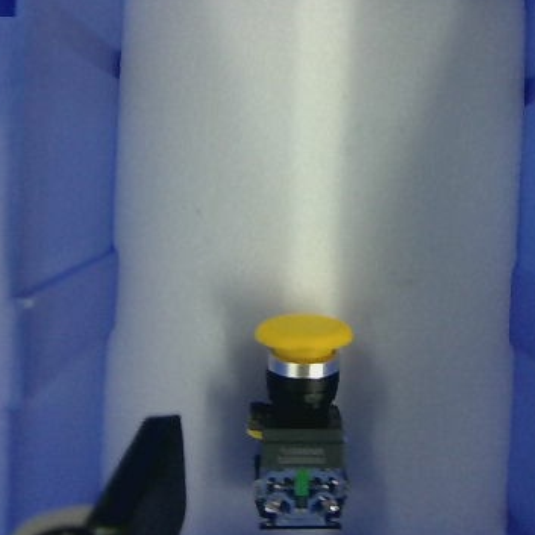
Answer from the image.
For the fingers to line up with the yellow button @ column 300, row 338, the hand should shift 1.1 in left.
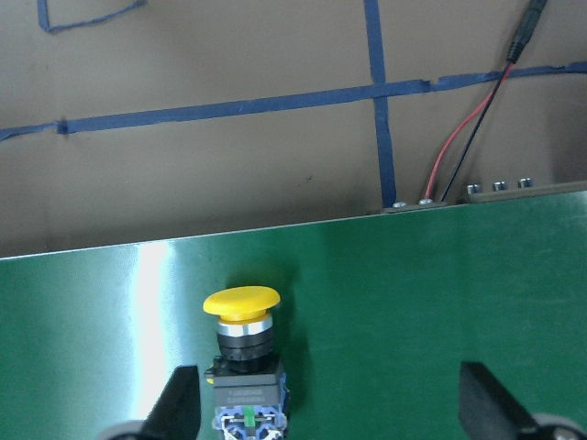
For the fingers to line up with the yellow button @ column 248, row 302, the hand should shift 1.4 in left.
